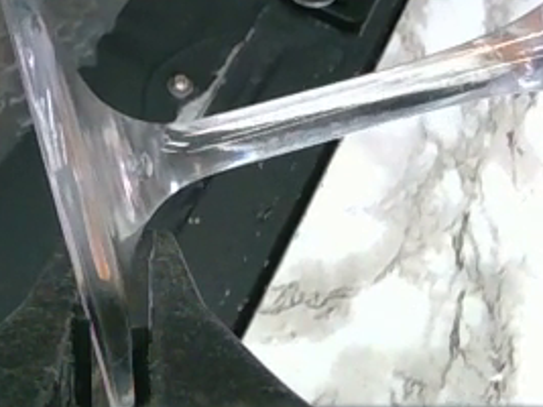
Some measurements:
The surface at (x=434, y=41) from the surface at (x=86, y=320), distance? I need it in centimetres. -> About 40.8 centimetres apart.
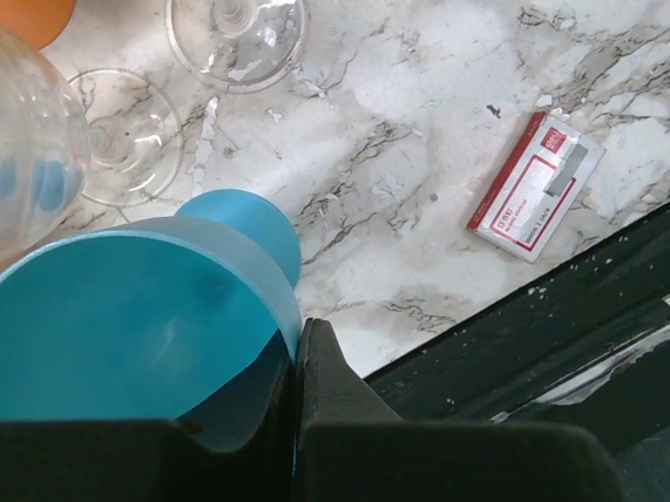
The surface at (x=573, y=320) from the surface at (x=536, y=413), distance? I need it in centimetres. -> About 6.0 centimetres apart.
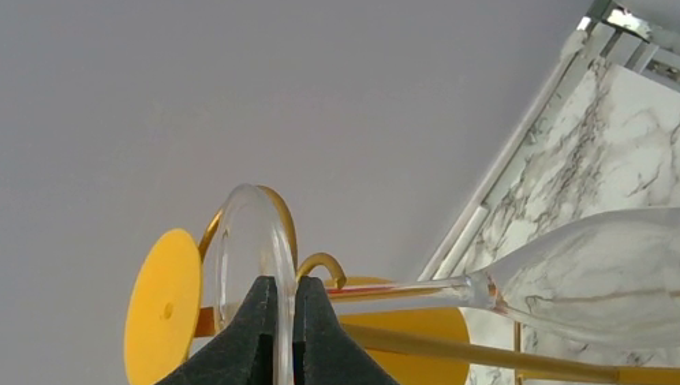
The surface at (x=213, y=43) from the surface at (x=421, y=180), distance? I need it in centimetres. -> About 24.2 centimetres apart.
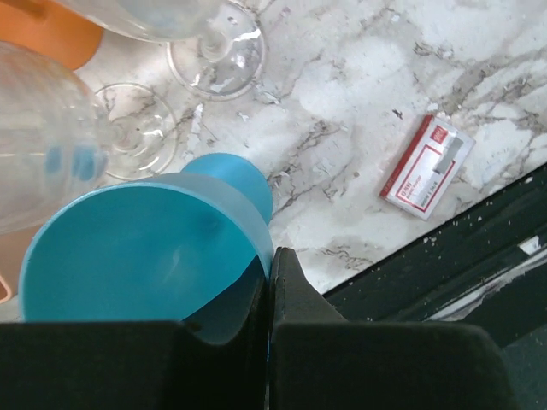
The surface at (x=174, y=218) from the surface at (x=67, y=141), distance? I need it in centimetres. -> About 5.5 centimetres apart.
